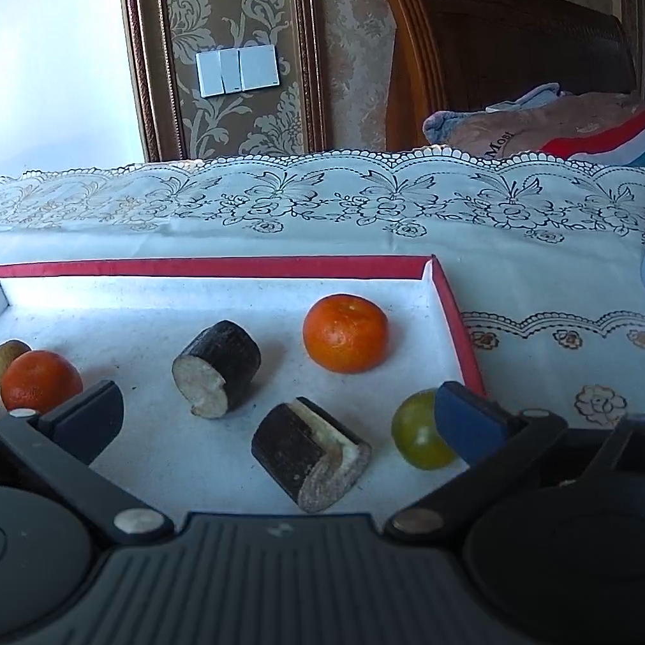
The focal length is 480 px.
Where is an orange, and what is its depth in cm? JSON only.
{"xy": [344, 326], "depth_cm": 22.5}
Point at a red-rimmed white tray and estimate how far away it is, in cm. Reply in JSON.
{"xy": [120, 318], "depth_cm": 30.1}
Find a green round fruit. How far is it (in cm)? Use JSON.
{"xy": [418, 442], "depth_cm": 17.2}
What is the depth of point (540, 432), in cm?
7.6
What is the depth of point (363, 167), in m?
0.527
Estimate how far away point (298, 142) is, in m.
1.035
